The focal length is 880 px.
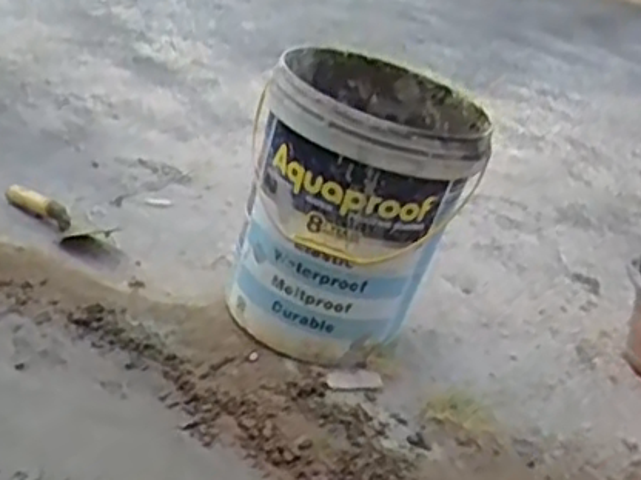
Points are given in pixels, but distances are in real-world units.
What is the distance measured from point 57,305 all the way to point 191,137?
78.6 cm

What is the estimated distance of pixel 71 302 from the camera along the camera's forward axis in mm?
1248

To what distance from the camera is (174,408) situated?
1111mm

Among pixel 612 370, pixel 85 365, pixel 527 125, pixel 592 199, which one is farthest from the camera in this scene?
pixel 527 125

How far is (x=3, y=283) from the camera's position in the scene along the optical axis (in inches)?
49.82

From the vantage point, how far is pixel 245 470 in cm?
104.6

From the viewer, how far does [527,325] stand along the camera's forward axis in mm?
1503

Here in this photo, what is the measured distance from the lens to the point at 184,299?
52.03 inches

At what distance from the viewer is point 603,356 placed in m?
1.459

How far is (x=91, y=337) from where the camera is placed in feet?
3.922

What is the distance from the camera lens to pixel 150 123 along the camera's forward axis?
78.11 inches

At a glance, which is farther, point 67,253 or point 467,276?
point 467,276

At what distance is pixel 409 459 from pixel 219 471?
24.0cm

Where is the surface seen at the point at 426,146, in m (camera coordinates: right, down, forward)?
(0.128, -0.113, 1.056)

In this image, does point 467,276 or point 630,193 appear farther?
point 630,193

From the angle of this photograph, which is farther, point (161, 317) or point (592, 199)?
point (592, 199)

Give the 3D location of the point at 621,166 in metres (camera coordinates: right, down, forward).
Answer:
(0.783, -0.190, 2.262)

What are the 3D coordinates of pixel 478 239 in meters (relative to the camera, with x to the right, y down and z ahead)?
(0.320, -0.002, 1.769)

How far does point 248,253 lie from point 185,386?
206mm

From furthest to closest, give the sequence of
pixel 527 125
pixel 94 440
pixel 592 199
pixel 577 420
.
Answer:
1. pixel 527 125
2. pixel 592 199
3. pixel 577 420
4. pixel 94 440

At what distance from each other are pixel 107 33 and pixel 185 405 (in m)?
1.679

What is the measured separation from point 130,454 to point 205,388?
0.157 meters

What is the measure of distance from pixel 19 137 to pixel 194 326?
718mm
